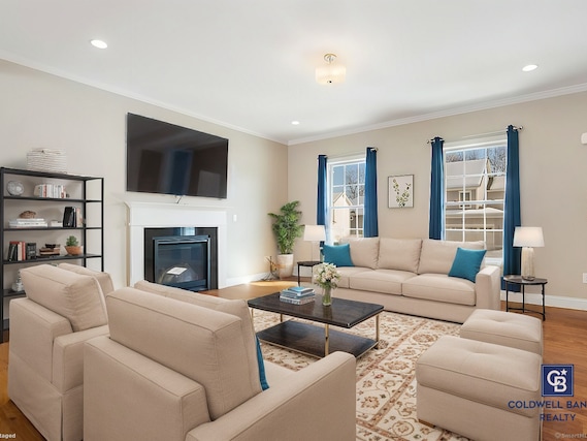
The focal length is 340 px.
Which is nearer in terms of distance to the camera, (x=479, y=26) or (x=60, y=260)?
(x=479, y=26)

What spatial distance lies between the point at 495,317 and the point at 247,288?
399cm

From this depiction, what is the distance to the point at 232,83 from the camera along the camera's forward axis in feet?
14.0

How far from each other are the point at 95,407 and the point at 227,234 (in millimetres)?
4663

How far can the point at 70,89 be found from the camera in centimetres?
405

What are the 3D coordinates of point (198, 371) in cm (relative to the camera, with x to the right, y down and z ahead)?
(-31, 50, 111)

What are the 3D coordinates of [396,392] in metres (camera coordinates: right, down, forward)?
(0.71, 1.18, 2.30)

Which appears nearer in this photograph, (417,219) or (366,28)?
(366,28)

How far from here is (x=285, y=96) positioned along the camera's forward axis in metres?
4.72

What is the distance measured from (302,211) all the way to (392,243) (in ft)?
8.21

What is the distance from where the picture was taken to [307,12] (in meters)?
2.81

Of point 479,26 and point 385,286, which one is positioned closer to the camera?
point 479,26

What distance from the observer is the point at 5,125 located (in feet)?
11.7

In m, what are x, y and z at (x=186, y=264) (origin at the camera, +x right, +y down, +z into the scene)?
(-1.70, 0.70, 5.35)

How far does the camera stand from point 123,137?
4.55 metres

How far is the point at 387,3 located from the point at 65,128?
12.4ft

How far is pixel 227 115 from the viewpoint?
5.54 metres

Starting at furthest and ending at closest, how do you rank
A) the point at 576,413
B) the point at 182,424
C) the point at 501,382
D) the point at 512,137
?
the point at 512,137 > the point at 576,413 > the point at 501,382 > the point at 182,424

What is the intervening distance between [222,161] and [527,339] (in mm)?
4939

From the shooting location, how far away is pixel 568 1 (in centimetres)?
263

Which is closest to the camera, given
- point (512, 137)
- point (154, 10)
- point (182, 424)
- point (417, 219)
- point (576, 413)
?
point (182, 424)

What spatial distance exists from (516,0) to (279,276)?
17.9 feet

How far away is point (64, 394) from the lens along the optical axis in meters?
1.63
